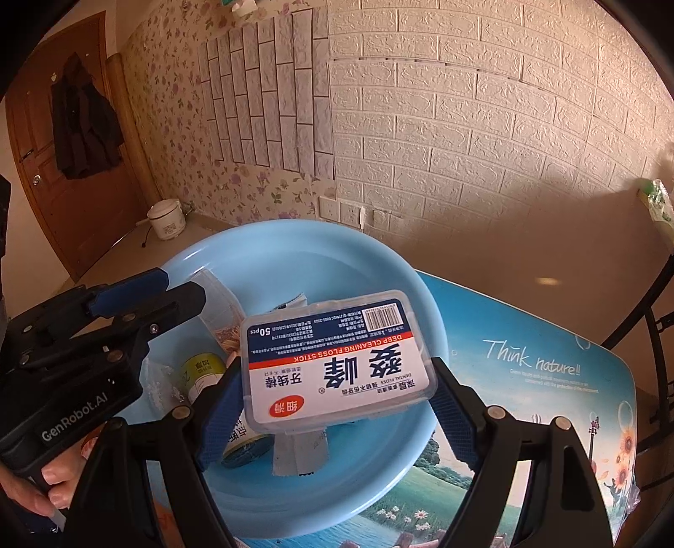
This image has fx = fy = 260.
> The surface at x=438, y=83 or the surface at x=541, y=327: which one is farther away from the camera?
the surface at x=438, y=83
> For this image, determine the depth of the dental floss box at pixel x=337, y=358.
4.0 in
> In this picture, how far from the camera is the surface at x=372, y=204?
31.3 in
